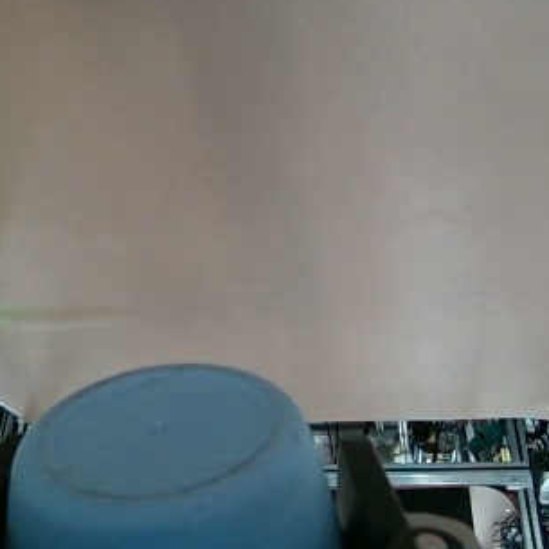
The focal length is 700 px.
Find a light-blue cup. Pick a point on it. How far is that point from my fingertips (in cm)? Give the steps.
Where the fingertips would meet: at (188, 491), depth ~ 16.4 cm
Light-blue cup: at (173, 524), depth ~ 10.7 cm
Forward = object depth - fingertip depth = 10.7 - 16.4 = -5.7 cm
Right of the fingertips ~ 0.1 cm
Down from the fingertips ~ -1.6 cm
Straight-line distance = sqrt(forward**2 + right**2 + down**2) = sqrt((-5.7)**2 + 0.1**2 + (-1.6)**2) = 5.9 cm
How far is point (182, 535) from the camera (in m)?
0.107
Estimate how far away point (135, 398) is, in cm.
14.0
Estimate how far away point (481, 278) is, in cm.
91.3
